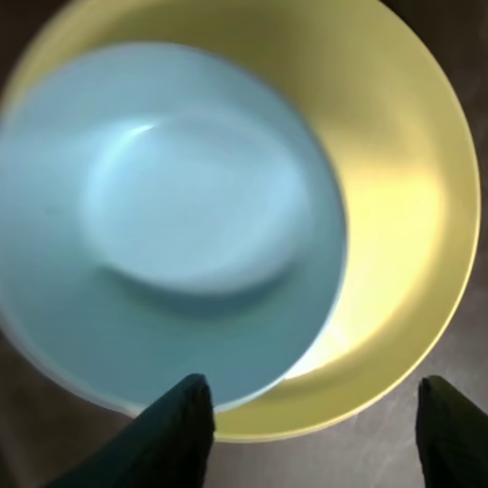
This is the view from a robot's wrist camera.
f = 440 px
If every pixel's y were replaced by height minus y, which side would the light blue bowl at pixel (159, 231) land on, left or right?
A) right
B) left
B
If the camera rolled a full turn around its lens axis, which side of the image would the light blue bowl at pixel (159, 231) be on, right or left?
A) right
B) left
B
